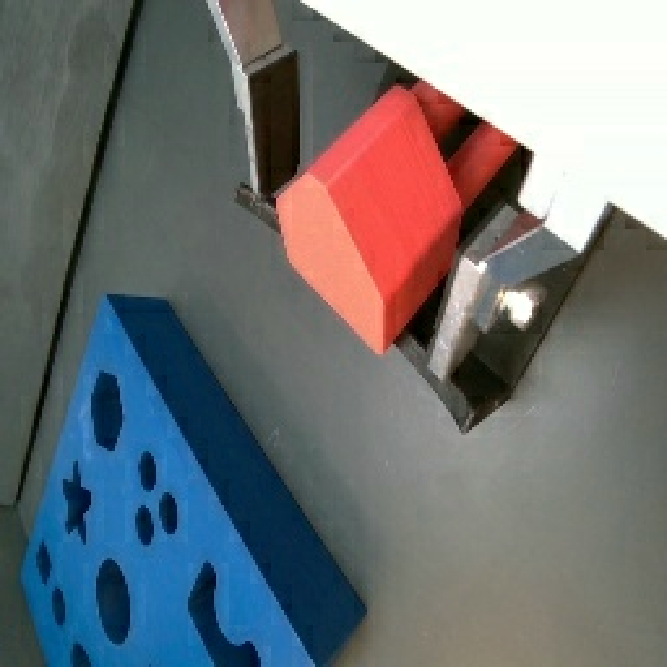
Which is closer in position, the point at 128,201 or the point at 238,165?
the point at 238,165

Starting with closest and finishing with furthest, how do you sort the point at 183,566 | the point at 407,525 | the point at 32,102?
the point at 407,525 → the point at 183,566 → the point at 32,102

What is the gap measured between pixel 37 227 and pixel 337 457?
34.1 cm

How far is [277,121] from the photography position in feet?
0.48

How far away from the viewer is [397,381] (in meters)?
0.22

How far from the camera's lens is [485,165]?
0.517ft

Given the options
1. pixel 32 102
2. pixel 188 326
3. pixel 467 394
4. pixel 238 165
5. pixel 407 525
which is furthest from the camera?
pixel 32 102

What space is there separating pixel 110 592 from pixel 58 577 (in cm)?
5.9

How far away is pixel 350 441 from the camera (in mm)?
232

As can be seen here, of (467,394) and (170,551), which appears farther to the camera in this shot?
(170,551)

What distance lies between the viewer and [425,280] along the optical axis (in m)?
0.14

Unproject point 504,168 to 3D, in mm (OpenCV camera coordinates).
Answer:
(80, -57, 182)

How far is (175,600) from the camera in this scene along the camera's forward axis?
0.24m

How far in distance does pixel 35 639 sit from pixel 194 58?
17.48 inches

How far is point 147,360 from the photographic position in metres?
0.26

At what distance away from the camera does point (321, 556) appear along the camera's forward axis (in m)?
0.23

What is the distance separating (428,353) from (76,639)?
12.57 inches

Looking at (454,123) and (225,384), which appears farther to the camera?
(225,384)

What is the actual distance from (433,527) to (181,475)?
0.469 ft

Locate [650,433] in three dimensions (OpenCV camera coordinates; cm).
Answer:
(12.7, 2.9, 15.8)

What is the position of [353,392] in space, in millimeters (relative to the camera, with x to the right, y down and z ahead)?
(15, 24, 231)

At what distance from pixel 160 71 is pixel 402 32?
31.5 cm

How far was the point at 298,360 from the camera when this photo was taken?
253mm
